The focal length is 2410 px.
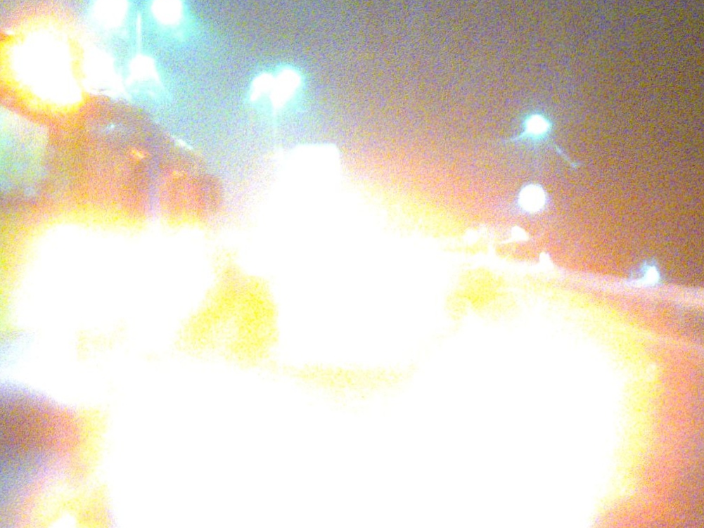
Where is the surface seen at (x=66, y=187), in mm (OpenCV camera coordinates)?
(-2129, -566, 18015)

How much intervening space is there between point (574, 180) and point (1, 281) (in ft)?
191

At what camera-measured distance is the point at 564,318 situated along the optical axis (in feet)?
28.4

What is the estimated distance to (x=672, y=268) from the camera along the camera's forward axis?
45.5 meters

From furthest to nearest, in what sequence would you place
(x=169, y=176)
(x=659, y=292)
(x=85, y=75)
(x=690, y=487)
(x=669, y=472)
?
(x=659, y=292) → (x=169, y=176) → (x=85, y=75) → (x=669, y=472) → (x=690, y=487)

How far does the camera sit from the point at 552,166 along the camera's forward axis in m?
75.4

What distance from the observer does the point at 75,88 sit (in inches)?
709

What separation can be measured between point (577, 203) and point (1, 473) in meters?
58.2

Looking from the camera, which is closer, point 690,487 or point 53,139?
point 690,487

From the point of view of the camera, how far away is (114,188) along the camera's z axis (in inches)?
713

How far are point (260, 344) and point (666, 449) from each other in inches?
424

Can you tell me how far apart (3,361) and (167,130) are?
25.5 feet

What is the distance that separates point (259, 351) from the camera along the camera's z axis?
27.1 ft

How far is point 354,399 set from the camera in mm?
8271

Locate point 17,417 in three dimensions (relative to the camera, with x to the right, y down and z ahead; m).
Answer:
(-2.49, 1.14, 17.99)

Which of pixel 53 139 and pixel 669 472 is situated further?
pixel 53 139

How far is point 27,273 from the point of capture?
1800 centimetres

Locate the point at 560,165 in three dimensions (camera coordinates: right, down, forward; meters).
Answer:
(6.54, -3.06, 75.40)

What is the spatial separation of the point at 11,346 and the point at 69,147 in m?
1.54

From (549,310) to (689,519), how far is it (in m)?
5.52

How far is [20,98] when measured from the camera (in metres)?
18.0

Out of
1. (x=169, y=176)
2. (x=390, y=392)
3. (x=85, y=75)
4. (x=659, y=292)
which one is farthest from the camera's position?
(x=659, y=292)
